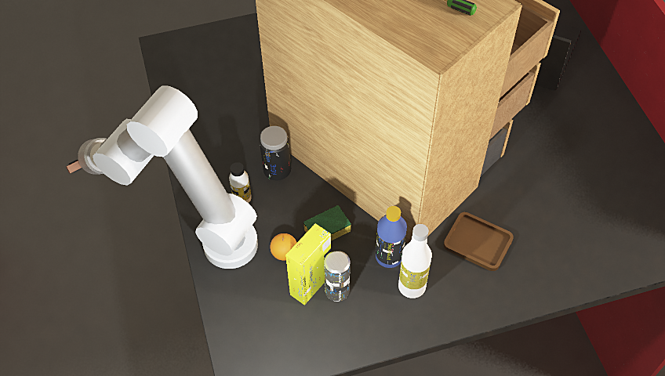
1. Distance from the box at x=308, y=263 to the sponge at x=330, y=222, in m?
0.21 metres or so.
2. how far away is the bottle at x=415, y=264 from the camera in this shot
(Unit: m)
Looks like 1.65 metres.
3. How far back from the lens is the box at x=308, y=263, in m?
That's 1.64 metres.
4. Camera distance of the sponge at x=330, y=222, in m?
It's 1.83 metres away.
